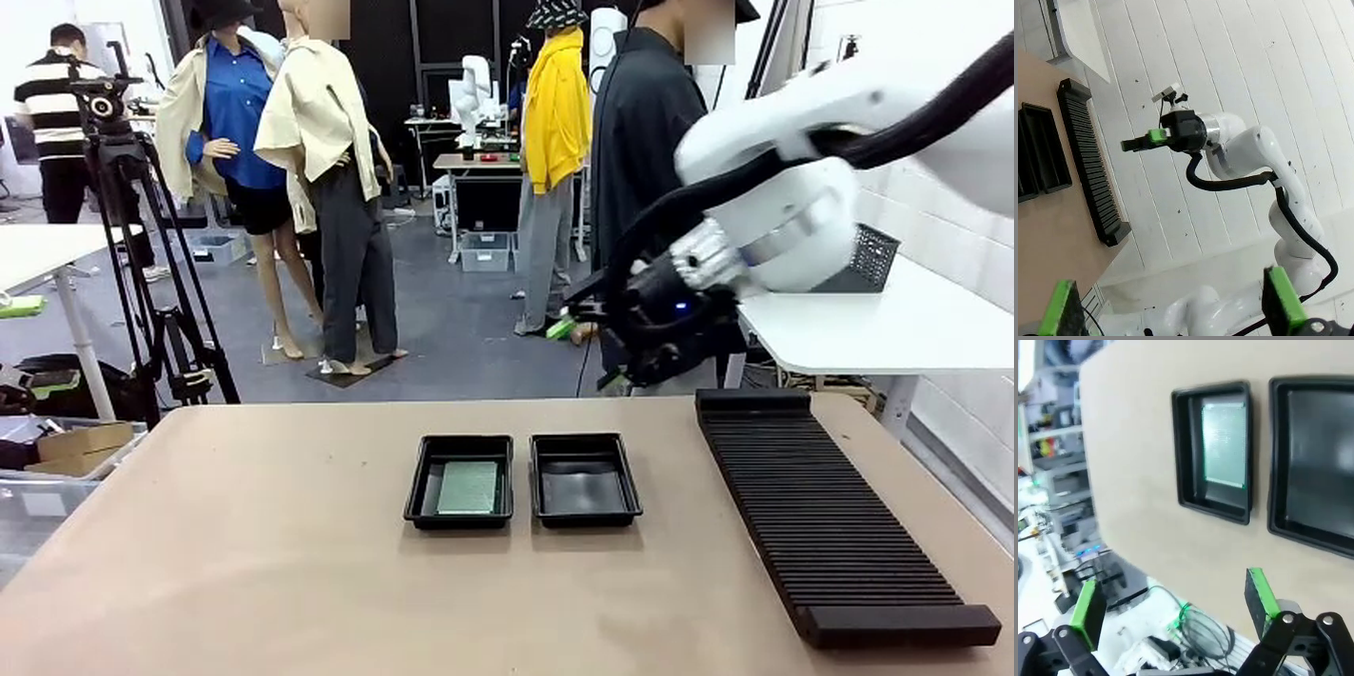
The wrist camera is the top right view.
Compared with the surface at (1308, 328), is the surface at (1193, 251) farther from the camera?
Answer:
Yep
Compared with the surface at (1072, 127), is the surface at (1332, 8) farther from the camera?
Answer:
Yep
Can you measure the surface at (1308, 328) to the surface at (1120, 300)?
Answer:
Around 2.22 metres
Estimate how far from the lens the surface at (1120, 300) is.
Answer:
Around 2.10 metres
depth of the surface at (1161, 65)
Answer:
Around 2.06 metres
